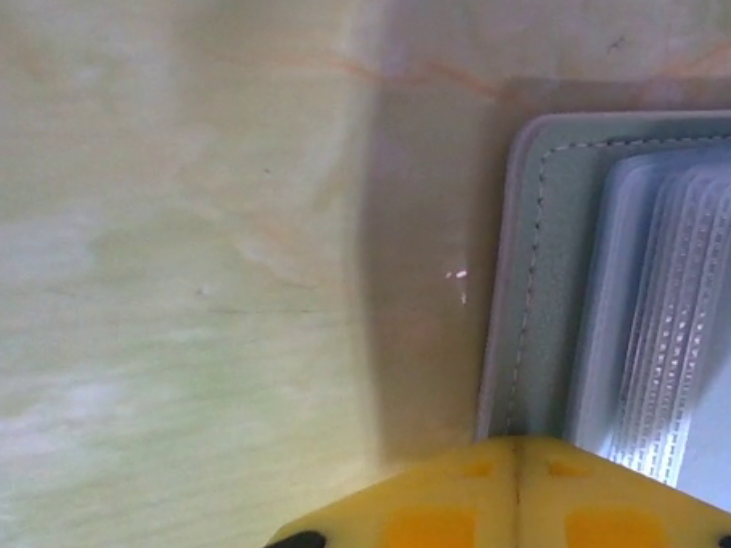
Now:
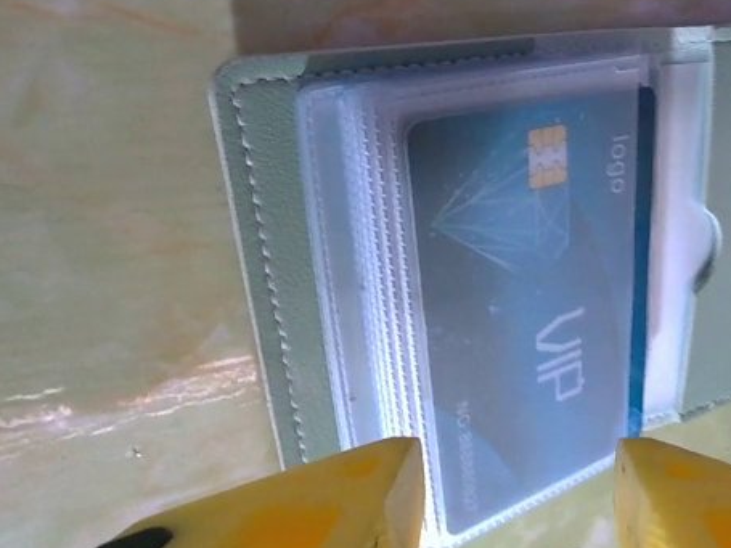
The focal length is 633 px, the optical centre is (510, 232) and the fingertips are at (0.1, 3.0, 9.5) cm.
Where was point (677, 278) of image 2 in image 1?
out of view
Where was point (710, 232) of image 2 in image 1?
out of view
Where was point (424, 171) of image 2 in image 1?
out of view
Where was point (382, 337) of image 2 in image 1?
[632, 456]
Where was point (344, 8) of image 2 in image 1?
[661, 69]
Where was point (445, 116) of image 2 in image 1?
out of view
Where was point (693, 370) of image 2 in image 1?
out of view
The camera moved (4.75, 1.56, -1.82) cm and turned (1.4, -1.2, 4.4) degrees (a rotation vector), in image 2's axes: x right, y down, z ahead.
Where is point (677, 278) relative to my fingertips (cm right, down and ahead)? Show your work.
Same point in image 1: out of view, so can't triangulate
Estimated depth ~ 15.4 cm
Right of the camera = (x - centre x) * depth / focal length = (677 - 510) * 15.4 / 633 = 4.1 cm
Down from the camera = (y - centre y) * depth / focal length = (278 - 232) * 15.4 / 633 = 1.1 cm
From the fingertips = (right, down, depth) - fingertips = (4.1, 1.1, 15.4) - (0.1, 3.0, 9.5) = (4.0, -1.9, 5.9) cm
Would closing now pinch that exact spot? no
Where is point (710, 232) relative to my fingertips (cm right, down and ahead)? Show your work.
Same point in image 1: out of view, so can't triangulate
Estimated depth ~ 15.6 cm
Right of the camera = (x - centre x) * depth / focal length = (710 - 510) * 15.6 / 633 = 4.9 cm
Down from the camera = (y - centre y) * depth / focal length = (232 - 232) * 15.6 / 633 = 0.0 cm
From the fingertips = (right, down, depth) - fingertips = (4.9, 0.0, 15.6) - (0.1, 3.0, 9.5) = (4.8, -3.0, 6.1) cm
Would closing now pinch that exact spot? no
